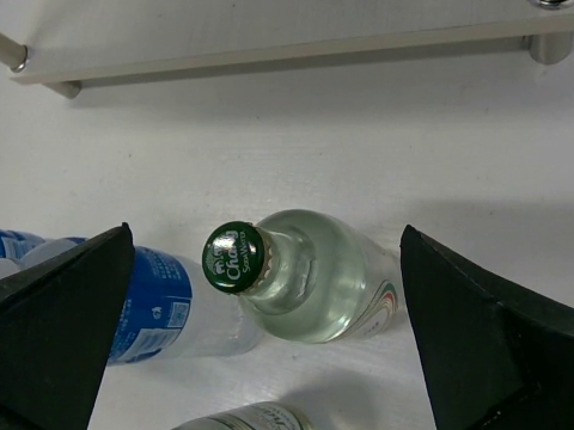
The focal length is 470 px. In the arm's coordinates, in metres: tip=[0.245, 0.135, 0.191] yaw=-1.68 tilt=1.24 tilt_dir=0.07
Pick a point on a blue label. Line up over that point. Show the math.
Blue label: pixel (158, 302)
Going straight down, the gripper lands at: (340, 267)
Offset right in the picture ≈ -0.096 m
Offset up in the picture ≈ -0.013 m
Picture right, in the arm's axes = (cos(yaw), sin(yaw)) = (cos(-1.68), sin(-1.68)) = (-0.109, -0.994)
Picture up, in the arm's axes = (-sin(yaw), cos(yaw)) = (0.994, -0.109)
Move = offset right × picture right + offset up × picture up = -0.096 × (-0.109, -0.994) + (-0.013) × (0.994, -0.109) = (-0.002, 0.097) m
New position = tip + move = (0.245, 0.135) + (-0.002, 0.097) = (0.243, 0.232) m
Distance to move = √((-0.002)² + 0.097²) = 0.097 m
Lined up already (within 0.02 m)? 0.097 ≥ 0.02, so no
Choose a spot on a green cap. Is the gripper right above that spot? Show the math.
Green cap: pixel (232, 255)
Going straight down, the gripper lands at: (340, 267)
Offset right in the picture ≈ -0.023 m
Offset up in the picture ≈ 0.000 m
Picture right, in the arm's axes = (cos(yaw), sin(yaw)) = (cos(-1.68), sin(-1.68)) = (-0.109, -0.994)
Picture up, in the arm's axes = (-sin(yaw), cos(yaw)) = (0.994, -0.109)
Move = offset right × picture right + offset up × picture up = -0.023 × (-0.109, -0.994) + 0.000 × (0.994, -0.109) = (0.003, 0.023) m
New position = tip + move = (0.245, 0.135) + (0.003, 0.023) = (0.248, 0.158) m
Distance to move = √(0.003² + 0.023²) = 0.023 m
Lined up (within 0.02 m)? 0.023 ≥ 0.02, so no
